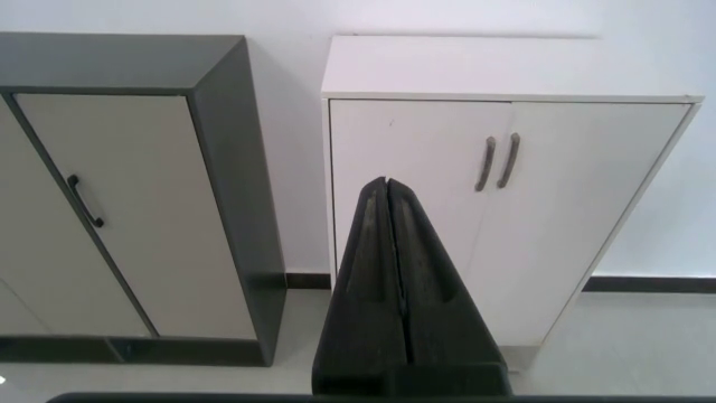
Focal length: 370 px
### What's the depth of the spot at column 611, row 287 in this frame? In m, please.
Roughly 1.118 meters.

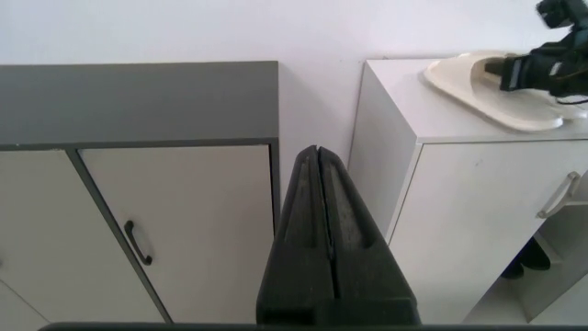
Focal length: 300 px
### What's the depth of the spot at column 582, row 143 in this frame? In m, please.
Roughly 0.368 meters.

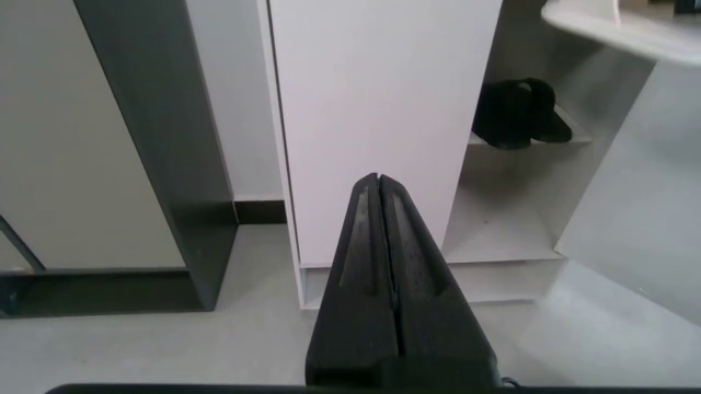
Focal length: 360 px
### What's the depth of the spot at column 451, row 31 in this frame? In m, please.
Roughly 0.386 meters.

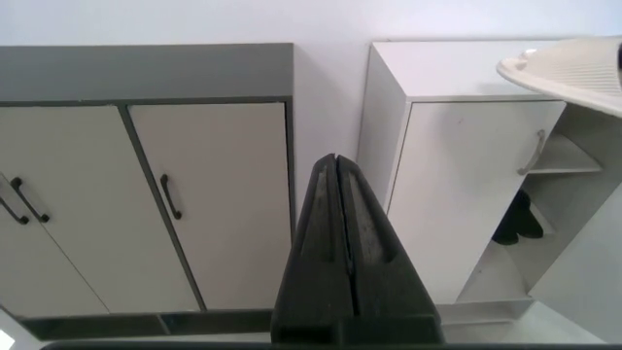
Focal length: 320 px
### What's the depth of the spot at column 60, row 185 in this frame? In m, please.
Roughly 0.520 meters.

